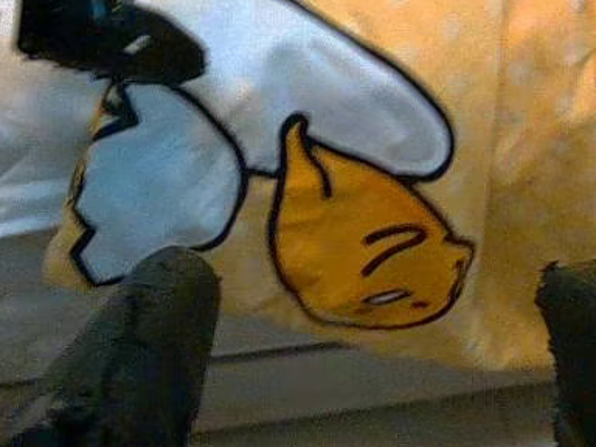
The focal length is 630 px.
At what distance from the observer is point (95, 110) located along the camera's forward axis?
0.33m

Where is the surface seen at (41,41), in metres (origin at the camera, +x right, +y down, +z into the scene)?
(-0.092, -0.065, 0.229)

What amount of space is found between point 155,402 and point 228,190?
278 millimetres

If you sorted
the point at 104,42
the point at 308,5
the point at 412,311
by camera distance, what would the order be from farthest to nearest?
1. the point at 412,311
2. the point at 308,5
3. the point at 104,42

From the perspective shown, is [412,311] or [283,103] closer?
[283,103]

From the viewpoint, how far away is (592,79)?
13.12 inches

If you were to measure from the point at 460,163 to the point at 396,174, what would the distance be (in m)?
0.04

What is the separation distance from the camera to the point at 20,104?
0.33 meters

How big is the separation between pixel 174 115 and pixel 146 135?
1.8cm

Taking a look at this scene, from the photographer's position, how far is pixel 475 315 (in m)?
0.44

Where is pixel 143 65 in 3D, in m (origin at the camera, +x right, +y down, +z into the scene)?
(-0.062, -0.063, 0.255)

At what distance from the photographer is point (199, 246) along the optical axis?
355mm

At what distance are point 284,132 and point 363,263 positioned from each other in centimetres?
9.9

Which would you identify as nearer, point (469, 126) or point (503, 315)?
point (469, 126)

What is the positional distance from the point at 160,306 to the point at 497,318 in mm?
420

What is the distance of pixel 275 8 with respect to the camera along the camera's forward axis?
0.32 meters

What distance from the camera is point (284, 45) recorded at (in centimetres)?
31.8

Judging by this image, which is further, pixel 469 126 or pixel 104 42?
pixel 469 126

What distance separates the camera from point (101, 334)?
72 millimetres

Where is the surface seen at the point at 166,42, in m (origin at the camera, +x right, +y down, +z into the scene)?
(-0.052, -0.073, 0.255)

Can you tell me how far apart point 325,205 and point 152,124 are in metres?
0.10

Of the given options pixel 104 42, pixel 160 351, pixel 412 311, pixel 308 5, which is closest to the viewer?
pixel 160 351

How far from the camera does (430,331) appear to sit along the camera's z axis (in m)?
0.43
